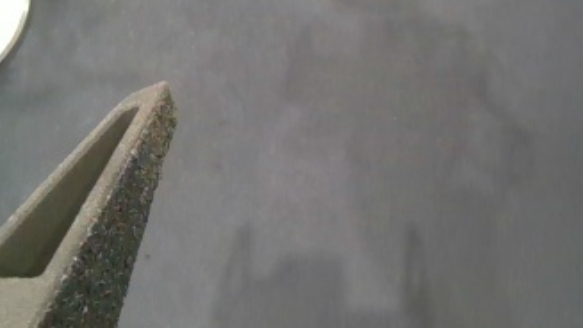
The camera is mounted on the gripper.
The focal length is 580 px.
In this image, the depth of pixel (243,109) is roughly 15 in.
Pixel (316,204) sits 15 in from the camera.
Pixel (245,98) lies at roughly 15 in from the camera.
